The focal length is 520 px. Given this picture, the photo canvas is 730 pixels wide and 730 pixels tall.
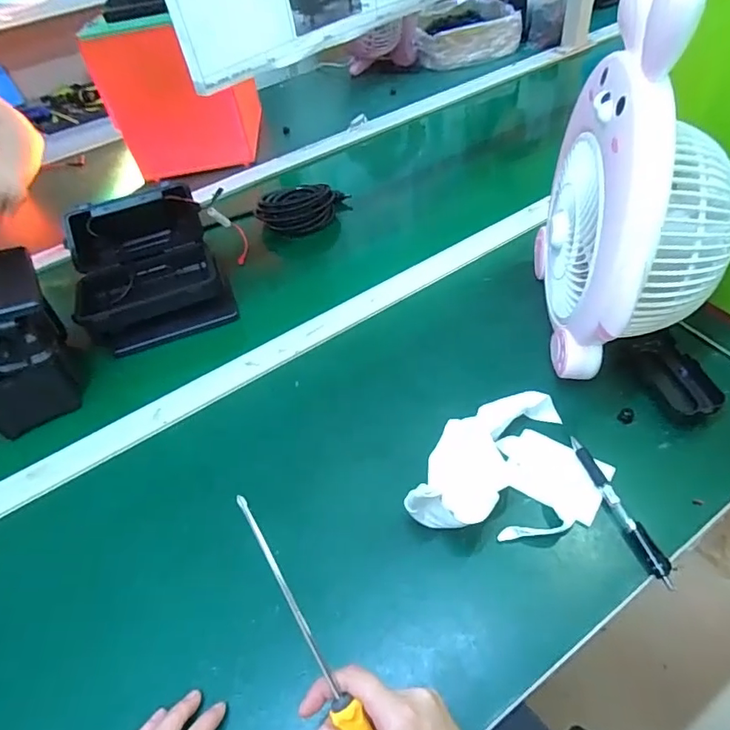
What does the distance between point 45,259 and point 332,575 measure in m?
0.711

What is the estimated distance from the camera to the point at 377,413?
0.546 meters

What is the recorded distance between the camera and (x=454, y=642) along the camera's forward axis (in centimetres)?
40.2

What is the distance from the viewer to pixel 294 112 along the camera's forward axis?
1.257 meters

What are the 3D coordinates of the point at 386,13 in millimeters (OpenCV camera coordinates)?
(20, -330, 485)

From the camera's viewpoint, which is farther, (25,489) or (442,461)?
(25,489)

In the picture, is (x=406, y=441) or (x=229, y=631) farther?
(x=406, y=441)

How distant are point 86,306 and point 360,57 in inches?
35.10

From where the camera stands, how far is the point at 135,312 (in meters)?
0.629

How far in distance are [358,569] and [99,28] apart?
91.5 centimetres

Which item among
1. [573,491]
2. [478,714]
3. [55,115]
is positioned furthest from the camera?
[55,115]

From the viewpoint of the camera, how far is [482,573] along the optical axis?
43.4 cm

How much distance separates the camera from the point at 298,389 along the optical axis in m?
0.574

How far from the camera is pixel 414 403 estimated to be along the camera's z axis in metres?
0.554

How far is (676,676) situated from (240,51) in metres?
1.150

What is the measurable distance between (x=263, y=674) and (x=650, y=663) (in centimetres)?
86.4

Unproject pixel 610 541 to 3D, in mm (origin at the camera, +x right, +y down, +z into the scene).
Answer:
(205, 148, 431)

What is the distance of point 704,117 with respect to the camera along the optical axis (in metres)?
0.506

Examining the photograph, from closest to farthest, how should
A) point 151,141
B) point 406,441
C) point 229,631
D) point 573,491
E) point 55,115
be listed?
point 229,631, point 573,491, point 406,441, point 151,141, point 55,115

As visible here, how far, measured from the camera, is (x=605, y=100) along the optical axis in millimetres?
436

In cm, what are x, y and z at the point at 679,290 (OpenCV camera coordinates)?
(28.0, -6.6, 45.9)

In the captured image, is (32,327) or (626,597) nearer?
(626,597)

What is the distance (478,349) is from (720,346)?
25.4 cm
